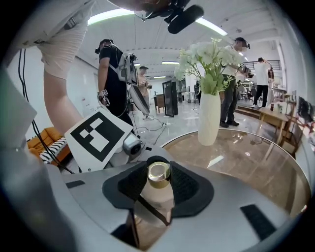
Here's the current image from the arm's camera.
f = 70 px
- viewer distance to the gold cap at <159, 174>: 0.3 ft
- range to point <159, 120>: 7.1 ft
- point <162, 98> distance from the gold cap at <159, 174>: 10.2 ft
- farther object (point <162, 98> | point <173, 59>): point <173, 59>
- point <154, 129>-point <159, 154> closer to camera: point <159, 154>
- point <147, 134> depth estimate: 4.9 ft
